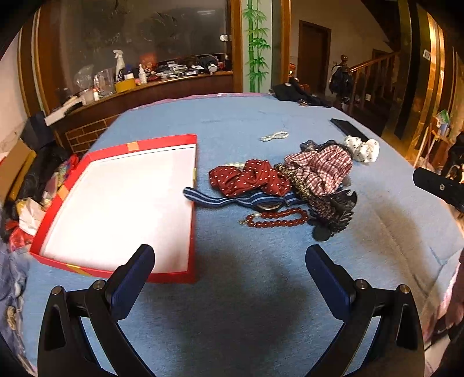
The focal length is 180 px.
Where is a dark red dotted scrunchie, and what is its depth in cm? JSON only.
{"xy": [249, 177], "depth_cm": 20.1}
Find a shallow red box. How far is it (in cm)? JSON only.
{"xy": [116, 203], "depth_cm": 22.9}
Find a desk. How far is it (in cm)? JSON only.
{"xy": [246, 304], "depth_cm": 14.2}
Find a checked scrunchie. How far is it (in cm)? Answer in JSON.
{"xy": [322, 168], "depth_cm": 19.8}
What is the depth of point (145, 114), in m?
0.535
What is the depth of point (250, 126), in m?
0.415
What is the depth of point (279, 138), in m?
0.369
